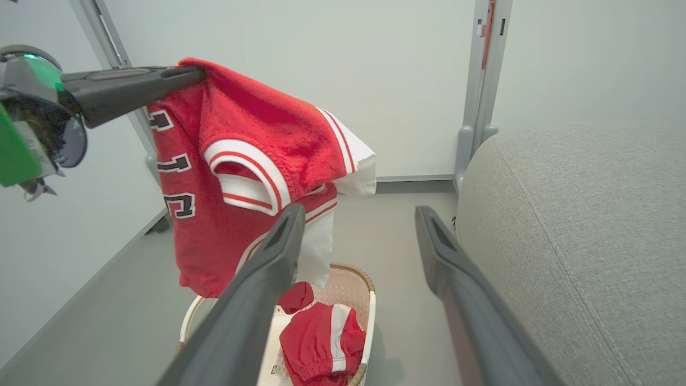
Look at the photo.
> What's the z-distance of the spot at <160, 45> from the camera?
0.764 metres
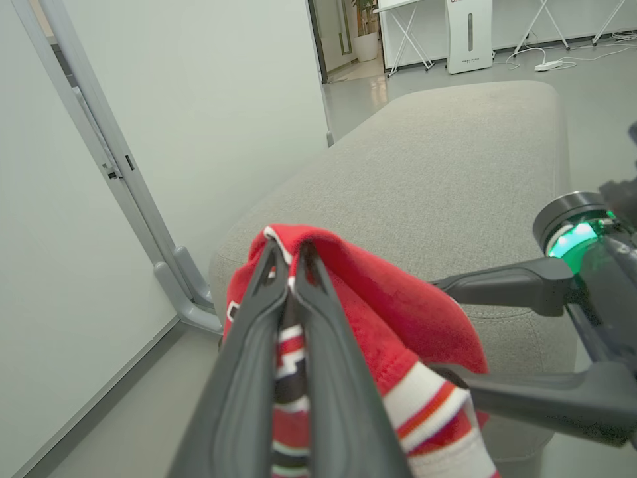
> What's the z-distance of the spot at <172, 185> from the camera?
0.782 metres
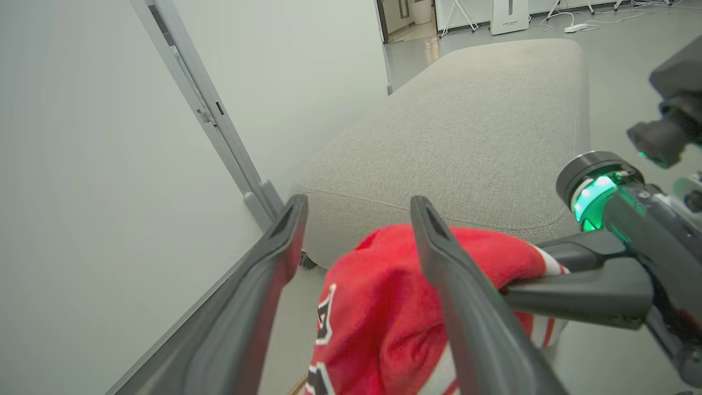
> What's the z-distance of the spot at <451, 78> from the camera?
0.779 metres
